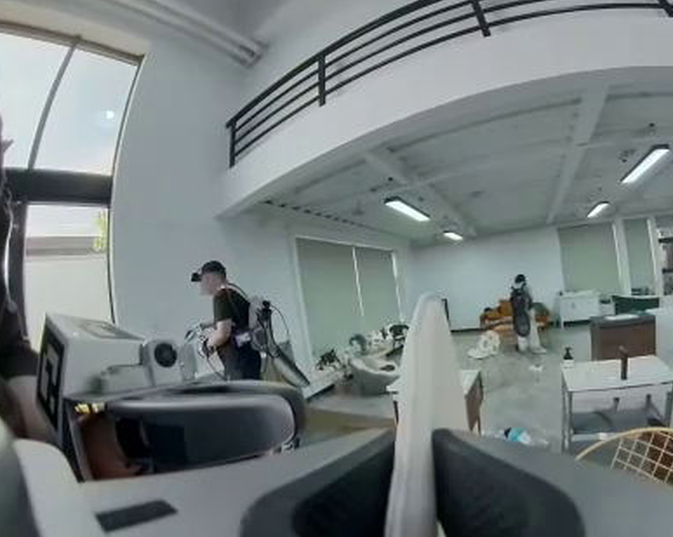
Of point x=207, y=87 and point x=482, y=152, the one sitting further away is point x=207, y=87.
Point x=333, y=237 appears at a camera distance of 505 cm.
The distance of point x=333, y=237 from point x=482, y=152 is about 307 cm.
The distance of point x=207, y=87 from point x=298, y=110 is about 177 cm.
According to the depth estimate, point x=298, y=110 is 265 cm from the camera.
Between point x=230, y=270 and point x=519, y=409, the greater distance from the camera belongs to point x=230, y=270.
